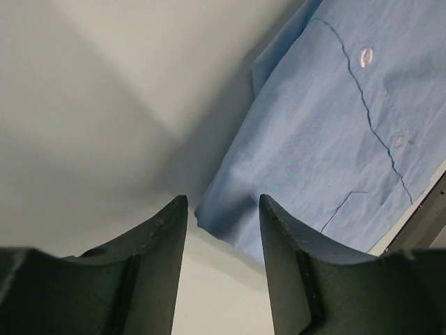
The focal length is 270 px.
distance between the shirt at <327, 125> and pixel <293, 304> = 12.6 cm
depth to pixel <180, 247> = 12.7 cm
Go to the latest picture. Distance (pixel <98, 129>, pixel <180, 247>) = 6.8 cm
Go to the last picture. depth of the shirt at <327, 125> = 17.4 cm
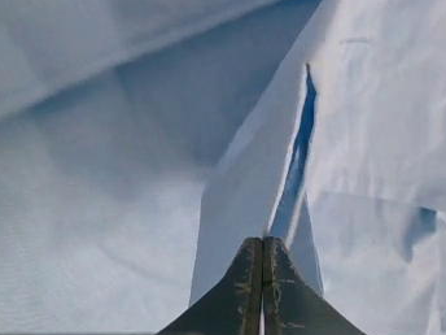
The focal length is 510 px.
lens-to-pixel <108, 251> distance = 23.0 cm
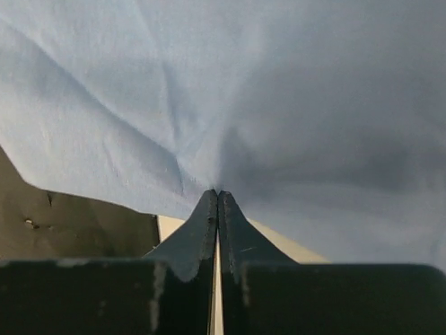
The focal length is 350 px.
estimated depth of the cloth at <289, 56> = 13.2 cm
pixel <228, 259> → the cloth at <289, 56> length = 8.4 cm
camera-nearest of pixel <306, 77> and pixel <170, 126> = pixel <306, 77>
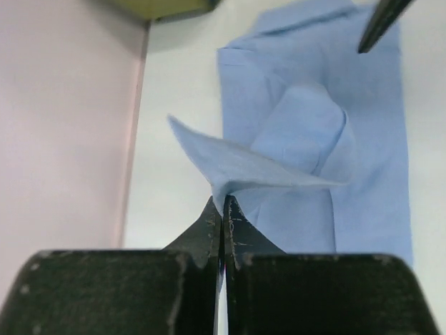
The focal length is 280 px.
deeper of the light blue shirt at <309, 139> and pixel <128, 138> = pixel <128, 138>
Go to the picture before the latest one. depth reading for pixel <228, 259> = 8.1 cm
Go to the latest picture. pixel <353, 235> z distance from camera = 35.5 cm
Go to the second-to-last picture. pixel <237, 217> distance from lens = 11.1 cm
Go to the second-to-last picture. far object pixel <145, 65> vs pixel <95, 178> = pixel <95, 178>
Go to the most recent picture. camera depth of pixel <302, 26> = 42.1 cm
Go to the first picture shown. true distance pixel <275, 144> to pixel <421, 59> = 15.0 cm
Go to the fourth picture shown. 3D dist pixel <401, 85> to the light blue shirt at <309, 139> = 13.0 cm
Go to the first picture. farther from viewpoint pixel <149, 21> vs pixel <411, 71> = pixel <411, 71>
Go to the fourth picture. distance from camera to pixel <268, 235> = 41.7 cm
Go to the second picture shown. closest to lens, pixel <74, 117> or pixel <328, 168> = pixel <74, 117>
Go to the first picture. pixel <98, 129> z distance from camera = 13.0 cm
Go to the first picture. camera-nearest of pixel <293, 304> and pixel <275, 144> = pixel <293, 304>
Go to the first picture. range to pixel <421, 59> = 20.8 cm
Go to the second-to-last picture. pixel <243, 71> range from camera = 13.8 cm
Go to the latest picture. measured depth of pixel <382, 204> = 34.3 cm
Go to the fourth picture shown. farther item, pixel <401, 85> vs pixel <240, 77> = pixel <240, 77>
